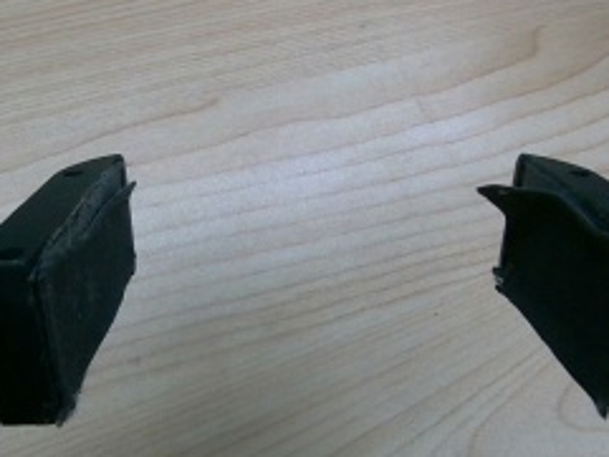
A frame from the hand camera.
> The surface at (370, 172) from the surface at (223, 417), distance?
(A) 88 millimetres (B) 53 millimetres
A
> what depth is the surface at (370, 172) at
(A) 181 millimetres (B) 283 millimetres
A
> Next: the surface at (69, 89) or the surface at (547, 21), which is closer to the camera?
(A) the surface at (547, 21) (B) the surface at (69, 89)
B
> Distance from the surface at (529, 215) to the surface at (547, 21)?
(A) 95 millimetres (B) 271 millimetres (C) 160 millimetres (D) 460 millimetres
C
> Straight-line distance, the surface at (1, 155) to the surface at (69, 89)?
(A) 15 millimetres (B) 68 millimetres (C) 32 millimetres (D) 146 millimetres
C
> Depth-wise, how much farther is the surface at (1, 155) than the surface at (223, 417)?
(A) 23 millimetres (B) 38 millimetres
A
